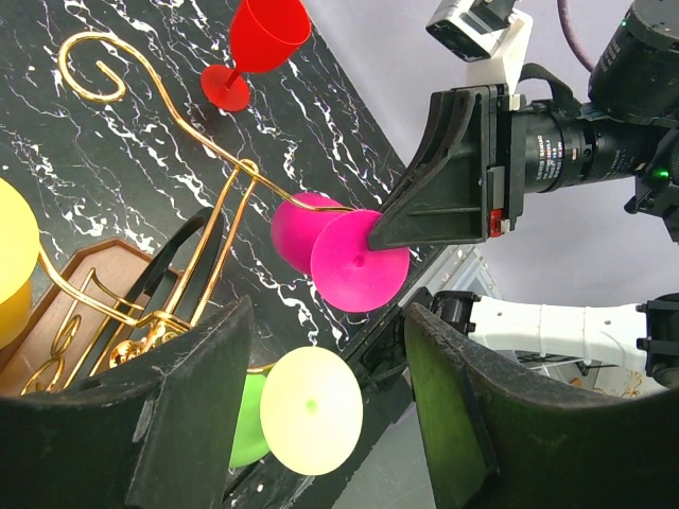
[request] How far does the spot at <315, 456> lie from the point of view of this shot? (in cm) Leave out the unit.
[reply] 24.4
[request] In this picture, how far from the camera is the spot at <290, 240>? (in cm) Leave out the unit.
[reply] 31.7
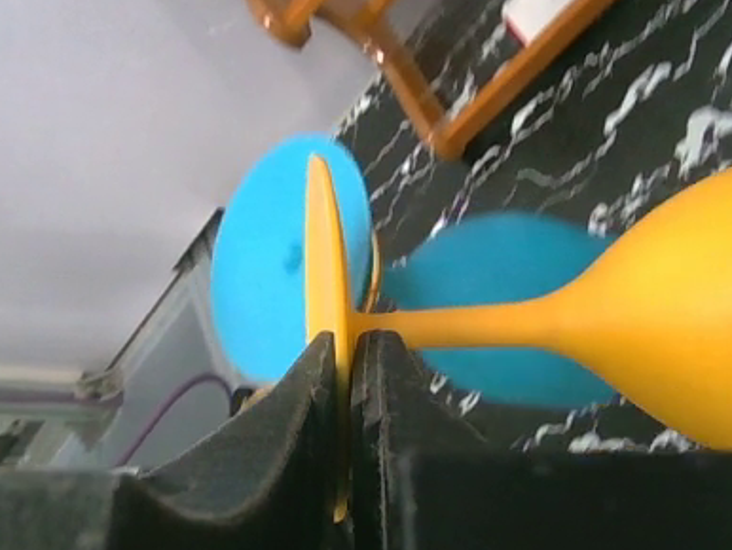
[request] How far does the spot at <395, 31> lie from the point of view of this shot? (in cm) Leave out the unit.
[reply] 60.8
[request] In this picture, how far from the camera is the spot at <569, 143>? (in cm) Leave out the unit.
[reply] 48.3
